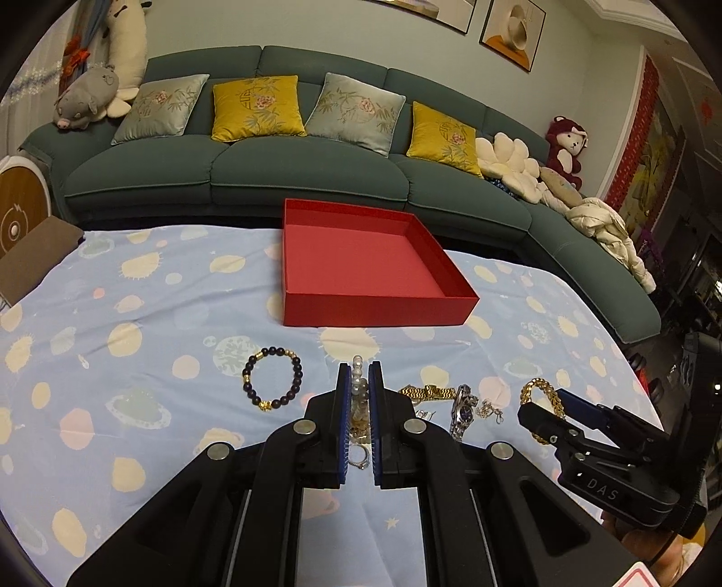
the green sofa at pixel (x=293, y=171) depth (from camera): 32.5 inches
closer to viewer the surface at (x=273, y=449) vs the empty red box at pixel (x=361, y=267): the surface at (x=273, y=449)
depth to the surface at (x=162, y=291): 11.0 inches
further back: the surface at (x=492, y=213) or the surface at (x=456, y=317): the surface at (x=492, y=213)
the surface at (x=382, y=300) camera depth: 11.7 inches
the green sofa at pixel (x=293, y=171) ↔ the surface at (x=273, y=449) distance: 36.2 inches
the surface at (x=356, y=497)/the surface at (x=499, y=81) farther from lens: the surface at (x=499, y=81)
